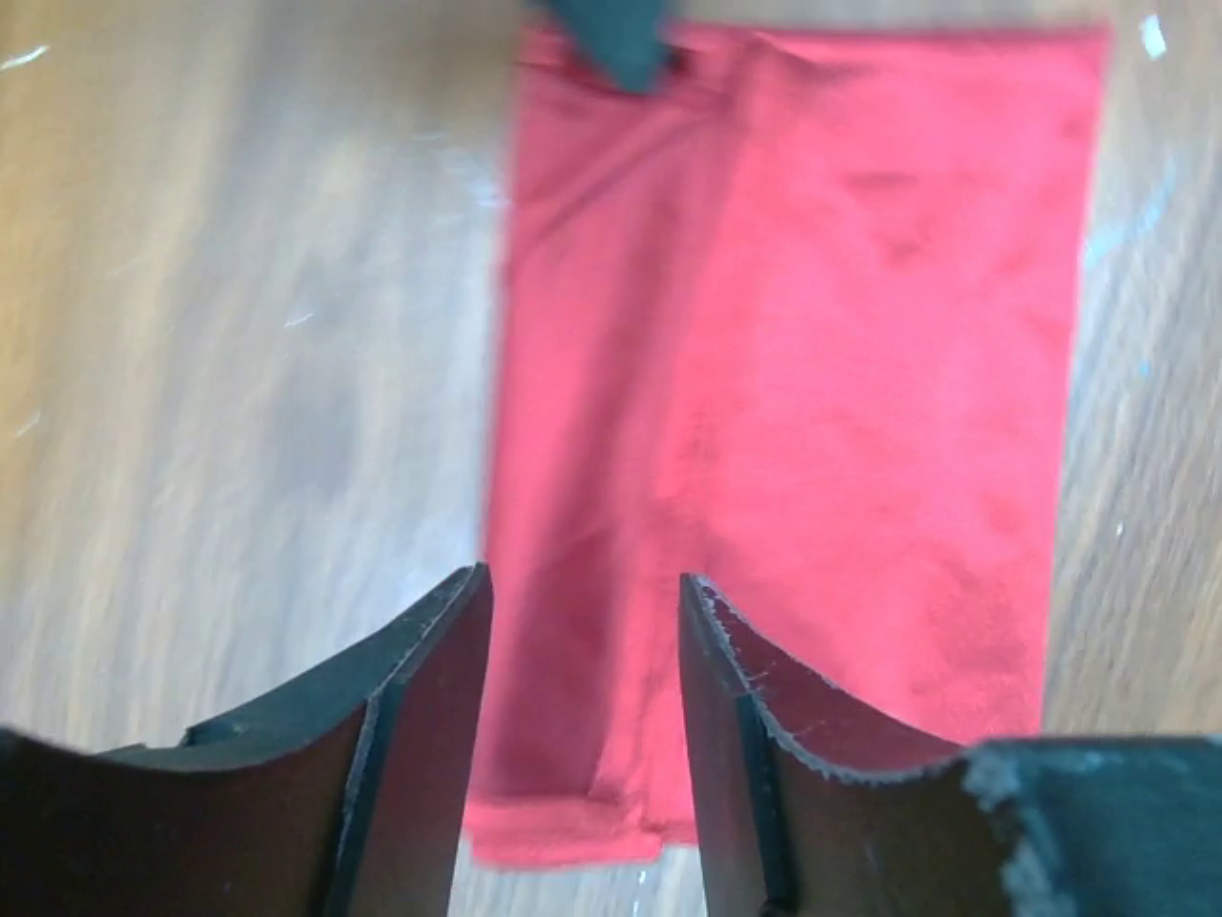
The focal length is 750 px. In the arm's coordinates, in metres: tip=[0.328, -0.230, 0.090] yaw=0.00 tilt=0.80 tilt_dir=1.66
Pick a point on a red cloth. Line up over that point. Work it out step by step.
Red cloth: pixel (795, 266)
Going straight down, the gripper lands at: (616, 535)
Error right in the image ≈ 0.051 m
Error up in the image ≈ 0.078 m
Image right, in the arm's axes = (cos(yaw), sin(yaw)) = (cos(0.00), sin(0.00)) = (1.000, 0.000)
Image up, in the arm's axes = (-sin(yaw), cos(yaw)) = (0.000, 1.000)
Move = error right × image right + error up × image up = 0.051 × (1.000, 0.000) + 0.078 × (0.000, 1.000) = (0.051, 0.078) m
New position = tip + move = (0.328, -0.230) + (0.051, 0.078) = (0.379, -0.152) m
Distance to move = √(0.051² + 0.078²) = 0.093 m
Lined up to begin with (within 0.02 m)? 0.093 ≥ 0.02, so no
